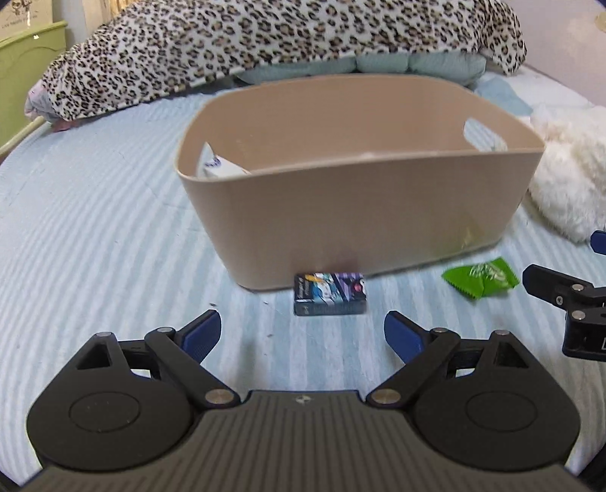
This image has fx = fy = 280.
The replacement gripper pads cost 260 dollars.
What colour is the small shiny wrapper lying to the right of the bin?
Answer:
The small shiny wrapper is green.
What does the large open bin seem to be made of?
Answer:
Smooth plastic
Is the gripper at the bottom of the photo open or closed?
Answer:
The gripper is open.
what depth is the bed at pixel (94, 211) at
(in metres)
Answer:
0.305 metres
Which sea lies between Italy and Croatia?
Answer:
The Adriatic Sea lies between Italy and Croatia.
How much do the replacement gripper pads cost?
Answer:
The replacement gripper pads cost 260 dollars.
